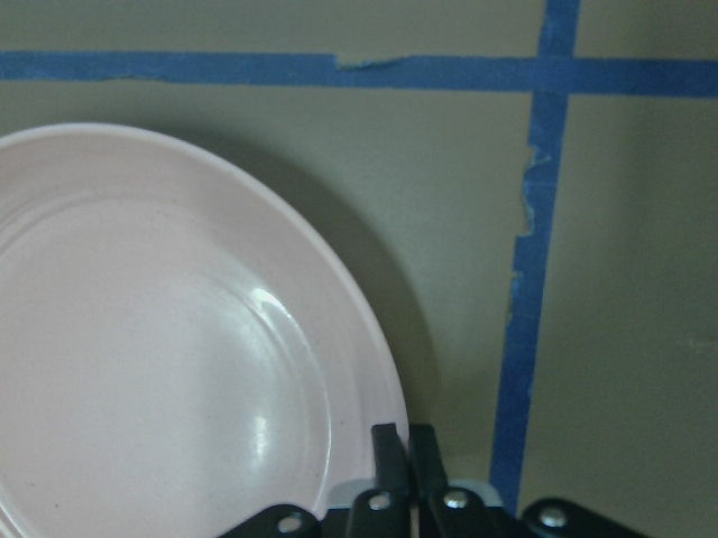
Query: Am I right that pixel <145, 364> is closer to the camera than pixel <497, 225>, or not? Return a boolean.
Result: False
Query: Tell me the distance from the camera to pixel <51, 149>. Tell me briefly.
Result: It's roughly 16.3 cm from the lens.
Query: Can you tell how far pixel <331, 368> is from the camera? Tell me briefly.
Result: About 17.0 cm.
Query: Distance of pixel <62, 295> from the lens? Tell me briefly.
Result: The depth is 18.7 cm.
